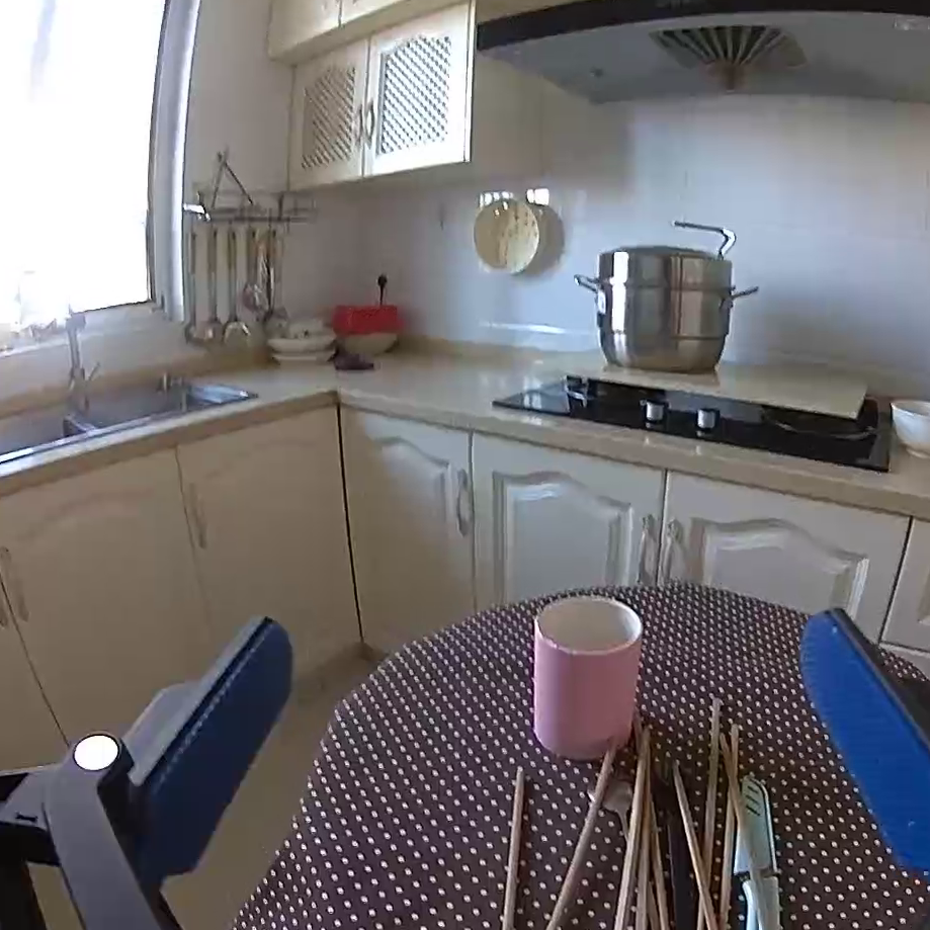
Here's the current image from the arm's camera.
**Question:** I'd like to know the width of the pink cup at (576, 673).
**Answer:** About 7.8 cm, judging by the image.

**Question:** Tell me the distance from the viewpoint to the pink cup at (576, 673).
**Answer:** I'd estimate 42.4 cm.

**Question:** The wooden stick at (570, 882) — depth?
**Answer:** Around 32.3 cm.

